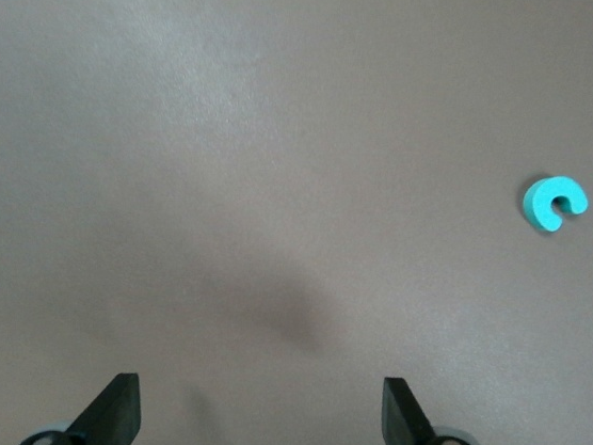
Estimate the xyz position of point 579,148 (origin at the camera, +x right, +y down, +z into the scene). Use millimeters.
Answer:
(134, -35, 198)

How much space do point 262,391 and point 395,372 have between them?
2.48 inches

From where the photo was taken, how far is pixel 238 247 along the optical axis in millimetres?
193

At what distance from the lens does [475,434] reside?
0.194 meters

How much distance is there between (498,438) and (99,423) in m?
0.179

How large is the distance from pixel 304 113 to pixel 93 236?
11.4cm

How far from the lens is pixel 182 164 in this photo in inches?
7.59

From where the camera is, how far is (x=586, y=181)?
0.649 ft

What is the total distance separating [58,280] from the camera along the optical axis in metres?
0.190

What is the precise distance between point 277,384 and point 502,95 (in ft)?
0.566

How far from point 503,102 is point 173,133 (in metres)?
0.156

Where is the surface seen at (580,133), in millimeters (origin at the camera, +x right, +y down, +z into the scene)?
(134, -42, 198)

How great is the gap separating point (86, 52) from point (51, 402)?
165 millimetres

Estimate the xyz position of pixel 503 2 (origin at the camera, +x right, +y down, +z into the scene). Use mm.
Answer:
(97, -103, 199)

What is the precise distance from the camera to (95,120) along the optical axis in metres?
0.192

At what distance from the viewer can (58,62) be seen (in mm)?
192

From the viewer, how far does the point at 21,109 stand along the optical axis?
191 millimetres

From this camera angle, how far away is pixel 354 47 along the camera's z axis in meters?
0.196
